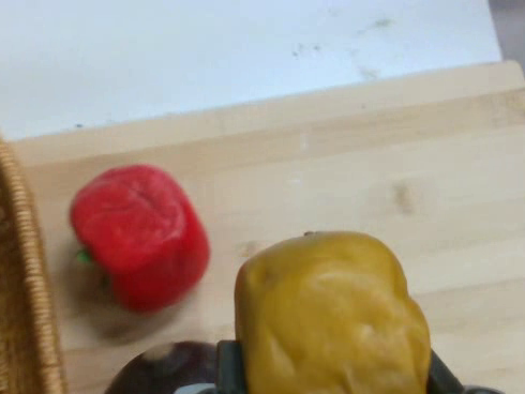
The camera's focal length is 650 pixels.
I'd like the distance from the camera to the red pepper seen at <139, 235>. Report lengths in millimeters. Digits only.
325
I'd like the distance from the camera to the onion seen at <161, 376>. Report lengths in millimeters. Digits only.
311
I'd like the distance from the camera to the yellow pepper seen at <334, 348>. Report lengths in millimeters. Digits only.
147
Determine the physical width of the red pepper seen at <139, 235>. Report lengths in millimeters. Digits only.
56
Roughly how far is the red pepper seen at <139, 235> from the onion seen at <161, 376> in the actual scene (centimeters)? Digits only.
7.1
